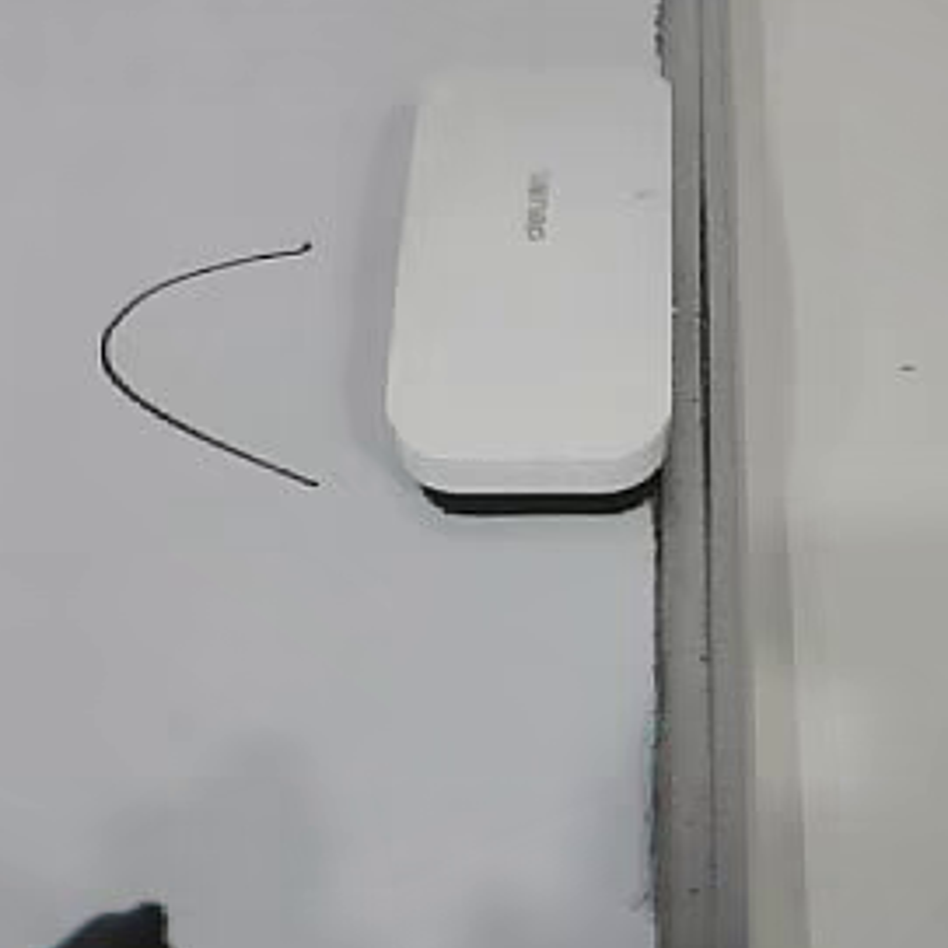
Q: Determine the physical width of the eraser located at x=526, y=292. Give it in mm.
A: 64 millimetres.
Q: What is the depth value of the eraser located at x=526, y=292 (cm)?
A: 38.4 centimetres.
